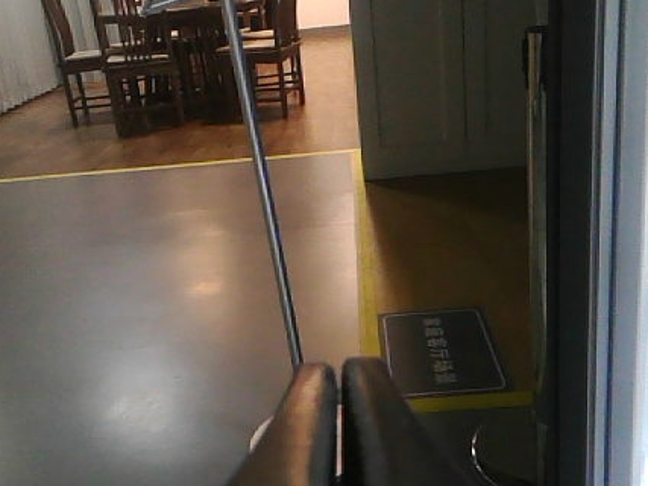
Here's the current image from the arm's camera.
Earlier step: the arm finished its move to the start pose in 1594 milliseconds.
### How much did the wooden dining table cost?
The photo can't tell us what the table cost.

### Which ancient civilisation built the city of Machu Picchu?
The Inca civilisation built Machu Picchu.

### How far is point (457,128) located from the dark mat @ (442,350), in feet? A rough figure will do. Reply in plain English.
Approximately 5 feet.

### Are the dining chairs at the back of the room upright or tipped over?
The chairs are upright.

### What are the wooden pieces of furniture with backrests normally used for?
They are normally used for sitting on.

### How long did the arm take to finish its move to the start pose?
1594 milliseconds

